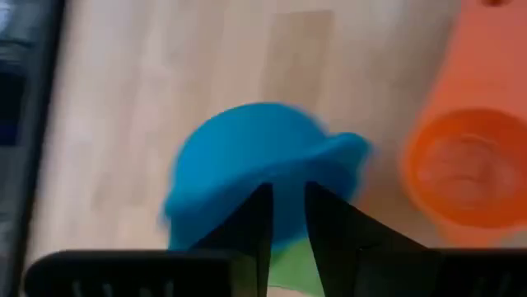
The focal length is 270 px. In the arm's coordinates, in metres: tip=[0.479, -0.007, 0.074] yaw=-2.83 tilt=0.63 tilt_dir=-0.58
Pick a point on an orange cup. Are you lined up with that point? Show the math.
Orange cup: pixel (465, 151)
Where the gripper would land if lowered vertically: (328, 192)
Gap right in the picture: about 0.075 m
Gap up in the picture: about 0.023 m
Picture right, in the arm's axes = (cos(yaw), sin(yaw)) = (cos(-2.83), sin(-2.83)) = (-0.952, -0.307)
Picture up, in the arm's axes = (-sin(yaw), cos(yaw)) = (0.307, -0.952)
Move = gap right * picture right + gap up * picture up = 0.075 * (-0.952, -0.307) + 0.023 * (0.307, -0.952) = (-0.064, -0.045) m
New position = tip + move = (0.479, -0.007) + (-0.064, -0.045) = (0.415, -0.052) m
Distance to move = sqrt((-0.064)^2 + (-0.045)^2) = 0.078 m
Lined up (within 0.02 m)? 0.078 >= 0.02, so no
